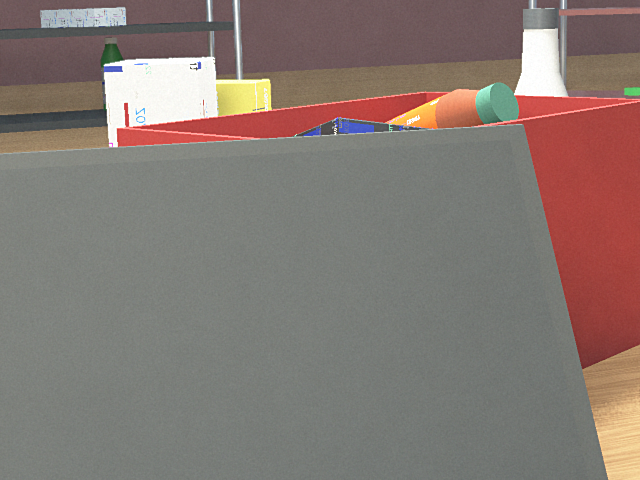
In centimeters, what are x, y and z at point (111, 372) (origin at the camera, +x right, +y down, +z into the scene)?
(-8.7, 5.5, 49.9)

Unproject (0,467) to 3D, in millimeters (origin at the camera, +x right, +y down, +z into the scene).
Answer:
(-127, 91, 477)

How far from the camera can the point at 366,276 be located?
1.754 feet

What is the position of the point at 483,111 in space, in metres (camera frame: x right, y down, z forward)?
(0.111, -0.087, 0.813)

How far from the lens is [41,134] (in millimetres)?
2421

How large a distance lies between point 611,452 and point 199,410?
0.841ft

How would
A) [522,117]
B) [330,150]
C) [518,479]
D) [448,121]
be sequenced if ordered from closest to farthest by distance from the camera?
[518,479]
[330,150]
[448,121]
[522,117]

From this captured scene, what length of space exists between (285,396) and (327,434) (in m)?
0.024

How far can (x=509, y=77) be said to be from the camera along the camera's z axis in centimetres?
364.5

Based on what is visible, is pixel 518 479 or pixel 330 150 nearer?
pixel 518 479

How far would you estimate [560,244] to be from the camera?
75.2 centimetres

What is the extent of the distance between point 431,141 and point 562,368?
0.123 m

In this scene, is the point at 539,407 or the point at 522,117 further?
the point at 522,117

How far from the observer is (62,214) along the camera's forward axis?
524 mm

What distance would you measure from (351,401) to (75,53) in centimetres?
380.0

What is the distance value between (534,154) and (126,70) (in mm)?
335

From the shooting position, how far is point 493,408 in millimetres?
519

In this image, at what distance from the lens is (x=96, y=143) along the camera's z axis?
2223 millimetres

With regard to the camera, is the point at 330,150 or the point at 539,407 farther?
the point at 330,150

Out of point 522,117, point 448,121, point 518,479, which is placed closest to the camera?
point 518,479

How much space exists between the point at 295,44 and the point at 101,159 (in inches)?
154.14

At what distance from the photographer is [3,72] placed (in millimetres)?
4075

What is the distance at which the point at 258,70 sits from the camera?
4.365 m
